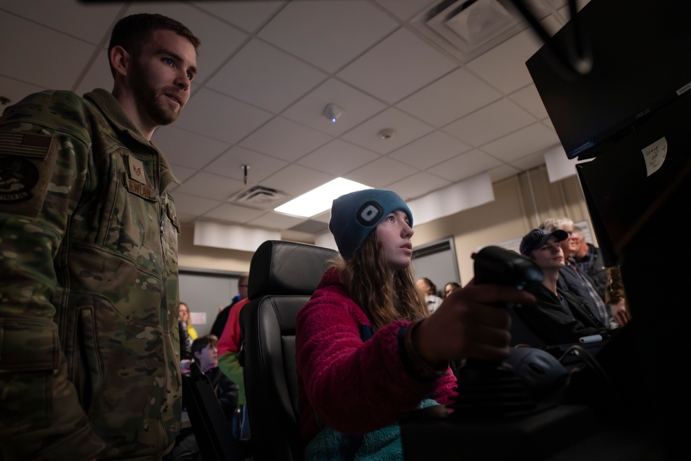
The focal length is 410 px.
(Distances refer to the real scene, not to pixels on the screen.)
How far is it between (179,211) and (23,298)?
479 centimetres

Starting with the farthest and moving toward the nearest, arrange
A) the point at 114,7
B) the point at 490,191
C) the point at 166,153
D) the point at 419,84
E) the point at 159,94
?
the point at 490,191, the point at 166,153, the point at 419,84, the point at 114,7, the point at 159,94

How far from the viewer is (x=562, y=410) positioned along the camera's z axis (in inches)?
16.1

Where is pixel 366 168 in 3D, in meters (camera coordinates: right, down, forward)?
(0.22, -0.66, 4.33)

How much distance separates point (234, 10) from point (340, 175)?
2.34 meters

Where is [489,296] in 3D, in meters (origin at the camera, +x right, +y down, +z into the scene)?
(0.15, 0.07, 0.42)

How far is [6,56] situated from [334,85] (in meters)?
2.03

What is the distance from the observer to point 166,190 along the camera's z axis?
114 centimetres

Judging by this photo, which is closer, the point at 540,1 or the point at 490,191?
the point at 540,1

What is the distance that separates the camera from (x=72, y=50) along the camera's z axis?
97.4 inches

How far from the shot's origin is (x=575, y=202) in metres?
4.54

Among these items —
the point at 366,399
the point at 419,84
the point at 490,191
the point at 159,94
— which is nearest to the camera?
the point at 366,399

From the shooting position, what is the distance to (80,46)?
246 centimetres

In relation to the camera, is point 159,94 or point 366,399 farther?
point 159,94

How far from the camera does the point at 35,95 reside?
2.80ft

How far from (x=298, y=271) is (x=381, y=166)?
10.2 feet

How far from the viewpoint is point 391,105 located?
3289 mm

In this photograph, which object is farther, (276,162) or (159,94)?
(276,162)

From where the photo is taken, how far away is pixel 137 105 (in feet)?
3.60

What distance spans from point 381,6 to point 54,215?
7.03 ft

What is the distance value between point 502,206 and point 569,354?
187 inches

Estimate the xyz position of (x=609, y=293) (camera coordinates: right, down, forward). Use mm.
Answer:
(841, 200, 1300)

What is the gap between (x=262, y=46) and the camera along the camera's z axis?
8.32ft
